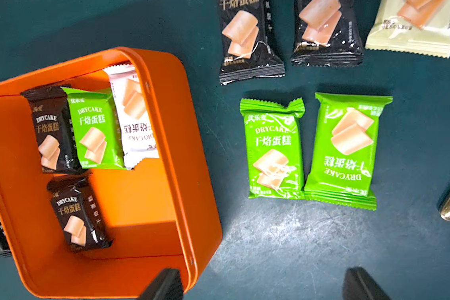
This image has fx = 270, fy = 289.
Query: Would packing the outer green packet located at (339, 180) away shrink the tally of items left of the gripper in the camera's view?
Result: no
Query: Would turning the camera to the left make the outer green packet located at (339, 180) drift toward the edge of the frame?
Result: yes
